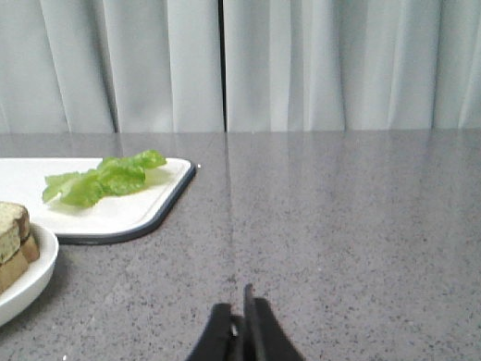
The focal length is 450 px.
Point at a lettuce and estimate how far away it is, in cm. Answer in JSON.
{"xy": [119, 176], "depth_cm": 49.6}
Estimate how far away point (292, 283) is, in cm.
32.0
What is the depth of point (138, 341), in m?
0.27
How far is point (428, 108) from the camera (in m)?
0.72
